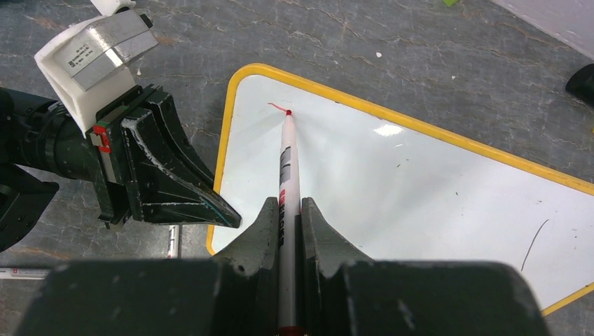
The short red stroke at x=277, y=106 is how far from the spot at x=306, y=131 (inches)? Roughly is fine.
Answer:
1 inch
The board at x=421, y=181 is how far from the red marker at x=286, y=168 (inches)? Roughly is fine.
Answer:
4 inches
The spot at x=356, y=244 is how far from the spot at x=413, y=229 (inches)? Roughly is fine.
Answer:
2 inches
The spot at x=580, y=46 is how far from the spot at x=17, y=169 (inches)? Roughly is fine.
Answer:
25 inches
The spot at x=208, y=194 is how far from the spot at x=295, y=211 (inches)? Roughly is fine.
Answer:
6 inches
